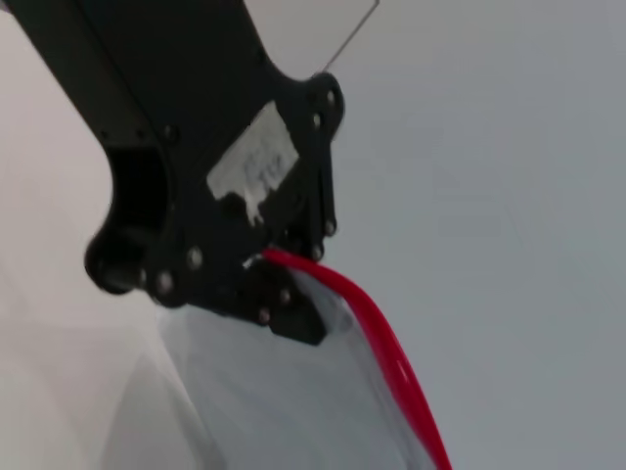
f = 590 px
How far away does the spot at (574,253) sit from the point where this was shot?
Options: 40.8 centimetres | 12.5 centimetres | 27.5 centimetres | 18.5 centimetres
40.8 centimetres
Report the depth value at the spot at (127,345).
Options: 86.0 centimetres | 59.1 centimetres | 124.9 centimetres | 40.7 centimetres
40.7 centimetres
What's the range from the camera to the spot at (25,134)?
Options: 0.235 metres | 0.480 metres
0.480 metres
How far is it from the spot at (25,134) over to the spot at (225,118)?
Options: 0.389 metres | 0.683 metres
0.389 metres
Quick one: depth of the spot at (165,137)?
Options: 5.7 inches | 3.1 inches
5.7 inches
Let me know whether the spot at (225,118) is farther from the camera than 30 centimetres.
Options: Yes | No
No
